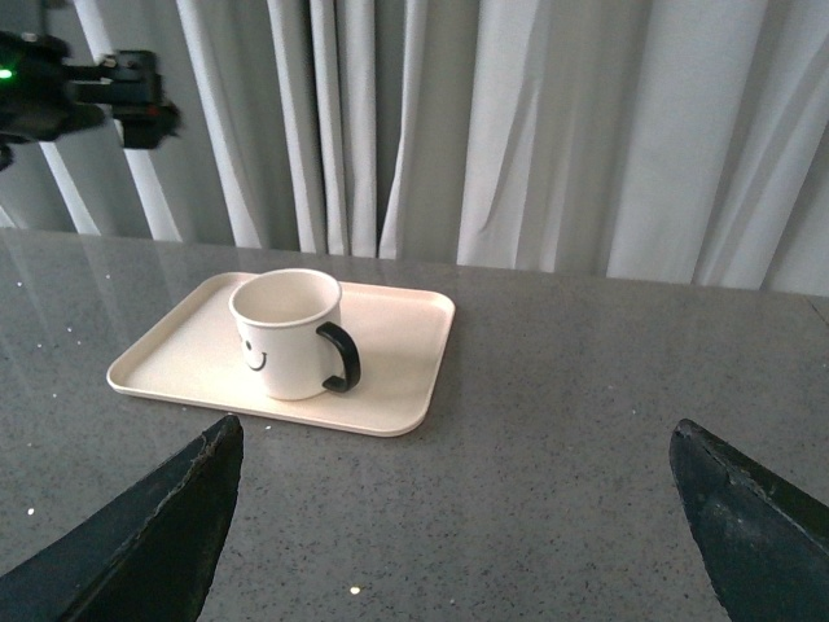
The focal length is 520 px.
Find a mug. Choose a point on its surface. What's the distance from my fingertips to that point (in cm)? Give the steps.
Where the fingertips would meet: at (455, 433), depth ≈ 10.0 cm
Mug: at (298, 349), depth ≈ 41.7 cm
Forward = object depth − fingertip depth = 41.7 − 10.0 = 31.7 cm
Right of the fingertips ≈ -10.2 cm
Down from the fingertips ≈ 0.3 cm
Total distance = √(forward² + right² + down²) = √(31.7² + (-10.2)² + 0.3²) = 33.3 cm
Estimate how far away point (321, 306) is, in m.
0.481
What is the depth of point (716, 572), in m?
0.086
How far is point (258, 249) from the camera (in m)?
0.733
